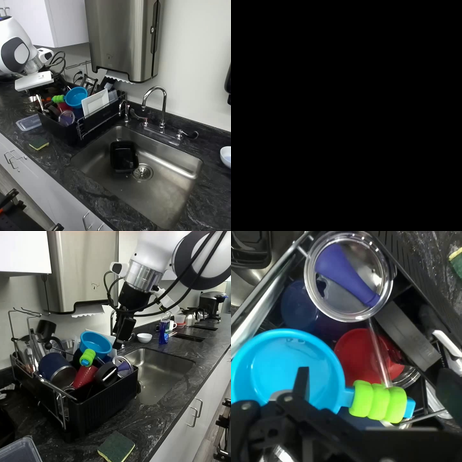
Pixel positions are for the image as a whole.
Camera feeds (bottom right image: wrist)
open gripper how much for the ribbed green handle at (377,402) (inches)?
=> Looks like 1.4 inches.
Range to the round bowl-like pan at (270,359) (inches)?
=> I'd say 10.7 inches.
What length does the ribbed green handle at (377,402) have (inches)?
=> I'd put the ribbed green handle at (377,402) at 2.1 inches.
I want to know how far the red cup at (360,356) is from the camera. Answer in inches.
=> The red cup at (360,356) sits about 11.9 inches away.
